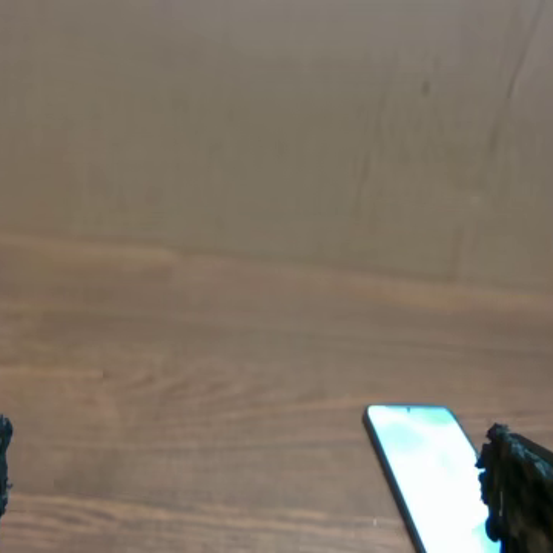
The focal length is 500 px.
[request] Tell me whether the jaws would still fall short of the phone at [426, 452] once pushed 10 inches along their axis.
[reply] Nope
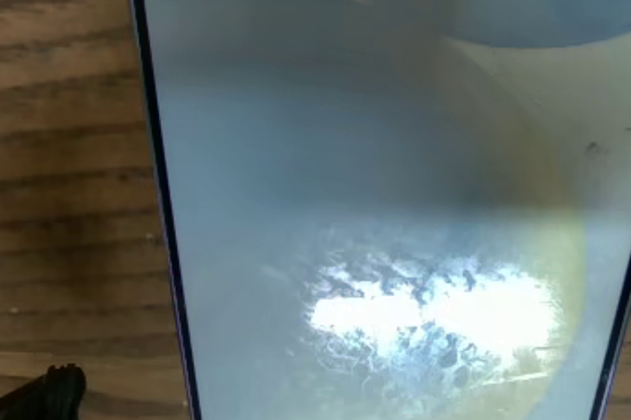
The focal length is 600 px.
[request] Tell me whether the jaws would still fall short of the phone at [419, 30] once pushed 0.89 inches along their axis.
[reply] Nope
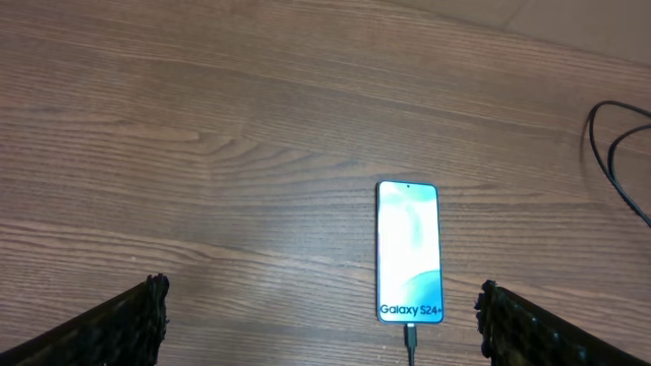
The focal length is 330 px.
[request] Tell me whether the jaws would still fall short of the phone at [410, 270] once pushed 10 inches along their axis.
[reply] Nope
